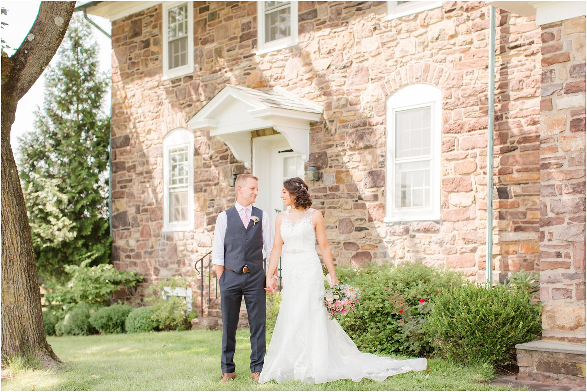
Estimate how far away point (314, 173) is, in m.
10.273
